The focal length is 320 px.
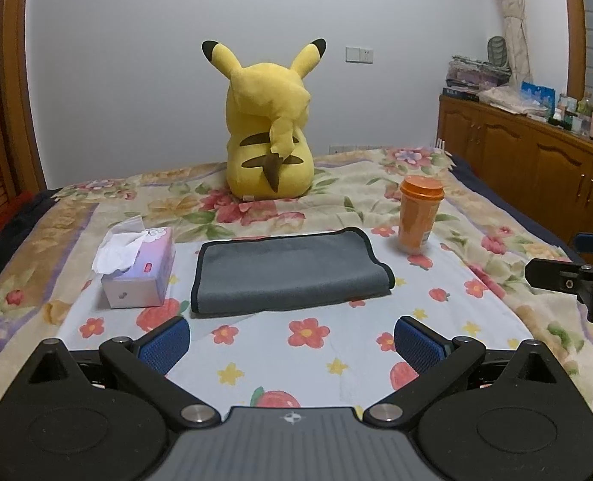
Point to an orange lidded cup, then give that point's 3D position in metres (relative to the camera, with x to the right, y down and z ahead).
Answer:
(418, 215), at (0.219, -0.045, 0.541)

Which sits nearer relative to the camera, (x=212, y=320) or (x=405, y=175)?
(x=212, y=320)

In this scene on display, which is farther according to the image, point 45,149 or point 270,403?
point 45,149

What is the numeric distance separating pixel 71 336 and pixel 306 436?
473 mm

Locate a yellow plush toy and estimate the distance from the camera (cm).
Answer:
[270, 130], 74.3 cm

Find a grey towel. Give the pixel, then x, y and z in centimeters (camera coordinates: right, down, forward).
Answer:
(291, 272), at (-0.7, 5.0, 50.5)

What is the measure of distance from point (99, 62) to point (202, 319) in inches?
68.33

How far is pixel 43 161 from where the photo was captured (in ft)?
4.909

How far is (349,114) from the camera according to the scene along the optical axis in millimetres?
1817

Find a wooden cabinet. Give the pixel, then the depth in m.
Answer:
(548, 164), 1.090 m

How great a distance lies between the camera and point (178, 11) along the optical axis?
1306mm

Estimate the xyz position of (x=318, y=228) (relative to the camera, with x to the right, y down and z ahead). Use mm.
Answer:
(48, -27, 707)

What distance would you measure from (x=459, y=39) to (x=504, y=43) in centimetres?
32.1

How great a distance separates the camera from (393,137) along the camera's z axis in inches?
76.36

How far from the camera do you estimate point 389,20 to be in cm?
153.8

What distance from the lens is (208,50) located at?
0.791 m

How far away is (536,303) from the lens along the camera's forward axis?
44.1 cm

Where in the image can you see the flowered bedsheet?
(313, 360)

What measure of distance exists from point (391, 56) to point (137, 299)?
6.298 ft

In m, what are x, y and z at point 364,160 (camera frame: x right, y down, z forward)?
(0.244, -0.286, 1.097)

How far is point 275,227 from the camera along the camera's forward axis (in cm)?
71.7

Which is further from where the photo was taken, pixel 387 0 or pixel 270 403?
pixel 387 0

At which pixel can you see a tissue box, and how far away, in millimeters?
[137,269], 428 millimeters
